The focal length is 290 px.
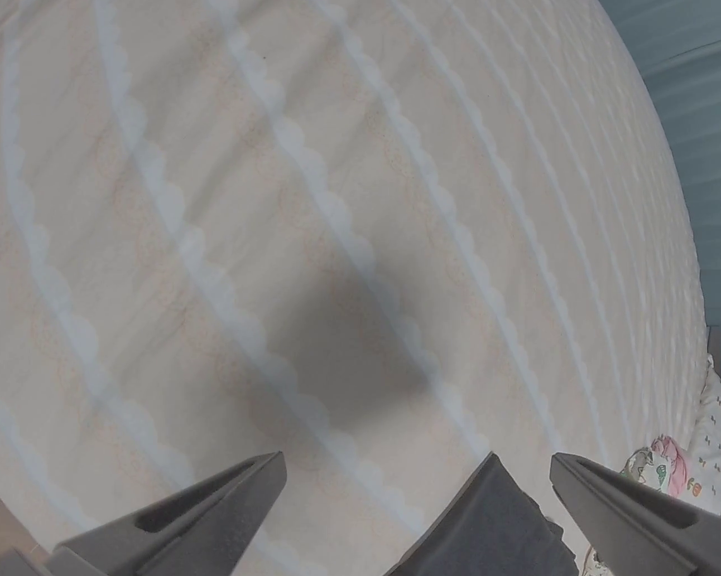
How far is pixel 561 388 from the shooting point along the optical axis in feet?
0.772

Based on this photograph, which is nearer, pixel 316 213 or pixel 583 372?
pixel 316 213

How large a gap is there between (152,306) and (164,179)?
0.216 feet

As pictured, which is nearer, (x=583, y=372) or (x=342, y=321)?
(x=342, y=321)

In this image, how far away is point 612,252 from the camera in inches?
11.57

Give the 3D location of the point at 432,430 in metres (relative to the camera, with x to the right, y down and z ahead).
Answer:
(0.048, 0.099, 0.181)

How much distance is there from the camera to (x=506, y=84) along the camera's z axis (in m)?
0.239

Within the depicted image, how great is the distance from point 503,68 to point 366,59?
0.540ft

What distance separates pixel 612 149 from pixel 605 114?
0.247ft

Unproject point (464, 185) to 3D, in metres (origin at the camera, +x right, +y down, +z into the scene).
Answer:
(0.076, -0.080, 0.206)

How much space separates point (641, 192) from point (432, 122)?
48.1 cm

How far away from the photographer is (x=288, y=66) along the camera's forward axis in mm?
164

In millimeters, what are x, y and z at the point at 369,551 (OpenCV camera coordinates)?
(-2, 183, 156)

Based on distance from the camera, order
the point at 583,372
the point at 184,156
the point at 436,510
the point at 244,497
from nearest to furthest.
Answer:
the point at 244,497 < the point at 184,156 < the point at 436,510 < the point at 583,372

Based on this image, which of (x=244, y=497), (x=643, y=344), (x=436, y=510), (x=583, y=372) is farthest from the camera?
(x=643, y=344)

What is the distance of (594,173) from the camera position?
291mm

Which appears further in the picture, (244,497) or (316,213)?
(316,213)

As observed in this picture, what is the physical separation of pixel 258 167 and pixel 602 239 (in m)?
0.377

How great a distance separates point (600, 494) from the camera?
0.046m

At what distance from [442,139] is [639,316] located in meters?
0.423

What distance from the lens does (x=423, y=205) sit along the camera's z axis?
0.192 metres

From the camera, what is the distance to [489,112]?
0.736 feet

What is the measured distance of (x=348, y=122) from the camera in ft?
0.579
